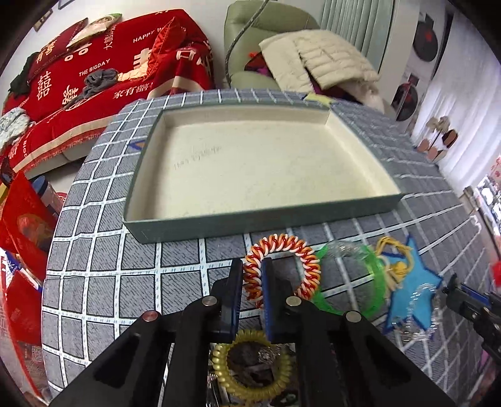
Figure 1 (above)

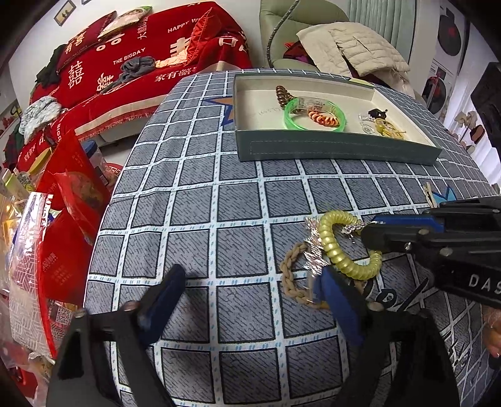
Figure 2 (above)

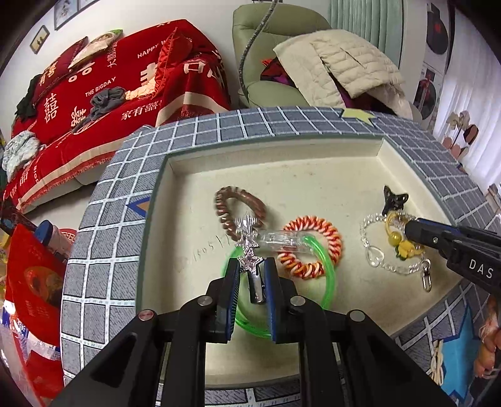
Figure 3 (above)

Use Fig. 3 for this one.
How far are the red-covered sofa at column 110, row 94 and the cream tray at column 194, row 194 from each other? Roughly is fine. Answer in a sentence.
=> The segment joining the red-covered sofa at column 110, row 94 and the cream tray at column 194, row 194 has a length of 1.27 m.
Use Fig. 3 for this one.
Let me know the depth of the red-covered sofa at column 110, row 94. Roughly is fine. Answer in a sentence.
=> The red-covered sofa at column 110, row 94 appears at a camera distance of 0.79 m.
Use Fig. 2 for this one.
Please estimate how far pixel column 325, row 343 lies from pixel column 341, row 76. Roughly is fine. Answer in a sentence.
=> The 3D distance between pixel column 325, row 343 and pixel column 341, row 76 comes to 0.59 m.
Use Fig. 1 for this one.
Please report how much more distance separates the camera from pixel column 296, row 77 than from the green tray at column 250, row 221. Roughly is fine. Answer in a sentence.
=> Subtracting the depth of the green tray at column 250, row 221 from that of pixel column 296, row 77 gives 0.42 m.
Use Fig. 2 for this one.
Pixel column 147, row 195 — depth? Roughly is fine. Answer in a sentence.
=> Looking through the camera, pixel column 147, row 195 is about 0.16 m away.
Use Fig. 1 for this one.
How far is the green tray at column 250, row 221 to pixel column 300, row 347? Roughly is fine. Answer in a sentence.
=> From the green tray at column 250, row 221 to pixel column 300, row 347 it is 0.11 m.
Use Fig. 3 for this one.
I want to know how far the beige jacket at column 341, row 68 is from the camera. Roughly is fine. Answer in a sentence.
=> The scene depth at the beige jacket at column 341, row 68 is 0.44 m.
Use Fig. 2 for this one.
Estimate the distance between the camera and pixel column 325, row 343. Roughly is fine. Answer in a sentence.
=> The distance from the camera to pixel column 325, row 343 is 0.09 m.
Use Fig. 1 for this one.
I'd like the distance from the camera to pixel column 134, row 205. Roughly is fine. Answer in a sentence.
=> The camera sees pixel column 134, row 205 at a depth of 0.14 m.
